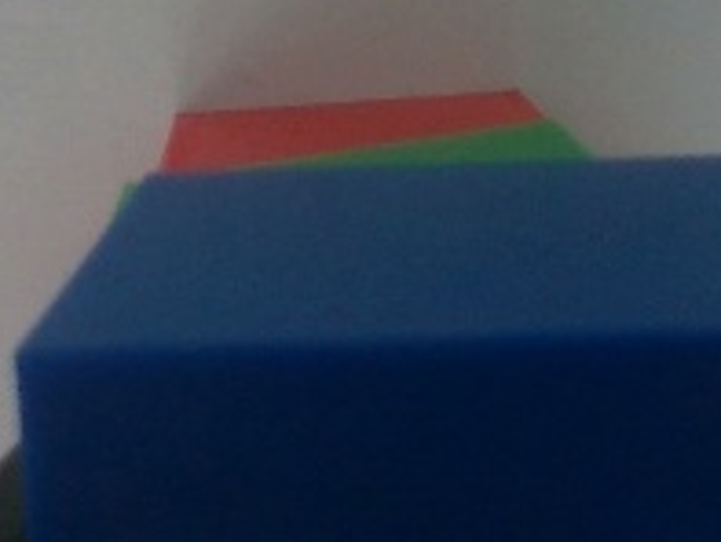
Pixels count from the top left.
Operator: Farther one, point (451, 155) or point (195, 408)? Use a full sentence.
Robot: Out of point (451, 155) and point (195, 408), the one further from the camera is point (451, 155).
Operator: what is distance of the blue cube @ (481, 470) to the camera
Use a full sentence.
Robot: The z-distance from the camera to the blue cube @ (481, 470) is 96 mm.
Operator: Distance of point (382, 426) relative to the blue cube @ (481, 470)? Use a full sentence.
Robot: A straight line from the blue cube @ (481, 470) to point (382, 426) would be 6 mm long.
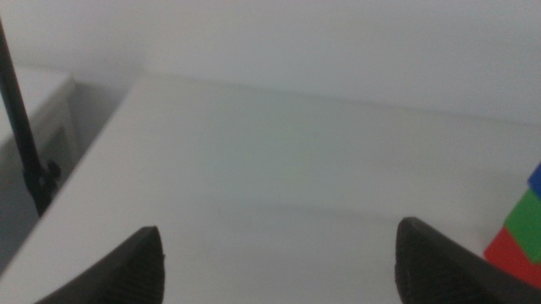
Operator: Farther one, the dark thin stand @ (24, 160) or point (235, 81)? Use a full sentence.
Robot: Out of the dark thin stand @ (24, 160) and point (235, 81), the one further from the camera is point (235, 81).
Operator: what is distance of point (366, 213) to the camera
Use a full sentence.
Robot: The z-distance from the camera to point (366, 213) is 456 mm.
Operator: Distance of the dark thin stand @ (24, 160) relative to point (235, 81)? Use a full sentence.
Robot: A straight line from point (235, 81) to the dark thin stand @ (24, 160) would be 332 mm long.
